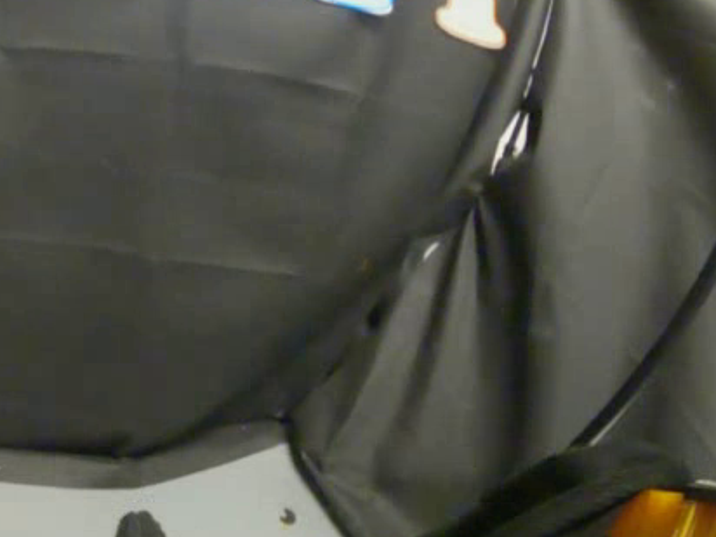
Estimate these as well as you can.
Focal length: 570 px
Prompt: Checking: how far is the surface at (x=308, y=508) from my camera right now, in millimetres?
Response: 1146 millimetres

Prompt: Checking: how far is the surface at (x=82, y=315) from my camera right now, in millimetres?
Response: 865 millimetres

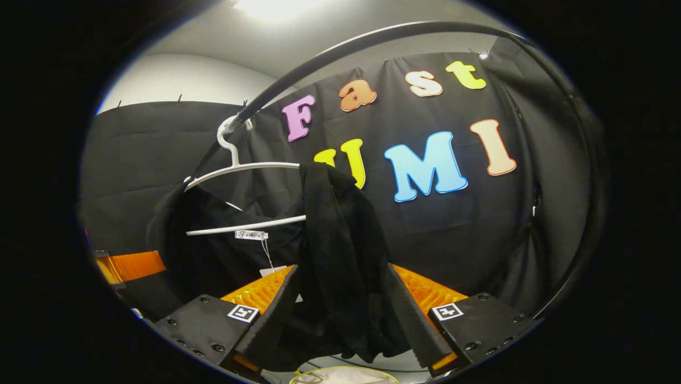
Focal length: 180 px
Prompt: Checking: how far is the surface at (x=219, y=275) from my camera right now, in millimetres?
Response: 216 millimetres

Prompt: Checking: how far is the surface at (x=231, y=226) from my camera right now, in millimetres?
Response: 236 millimetres

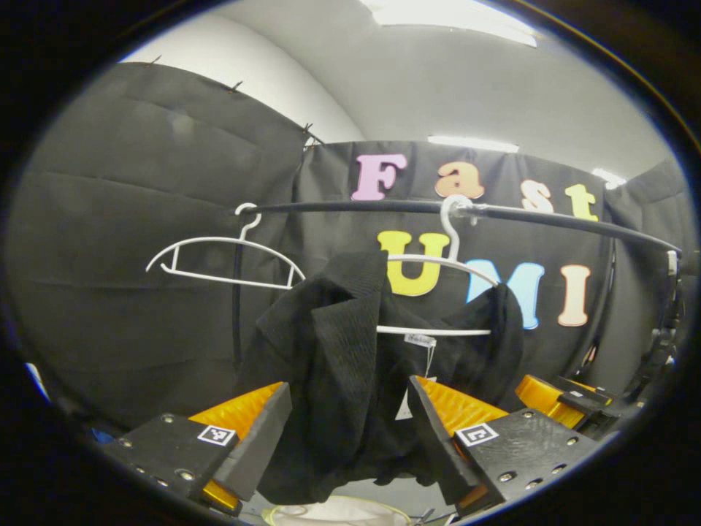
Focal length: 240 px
Prompt: Checking: how far is the surface at (x=300, y=145) from my camera right now, in millimetres?
Response: 1297 millimetres

Prompt: Checking: how far is the surface at (x=442, y=117) from my camera right now, in millimetres?
Response: 1797 millimetres

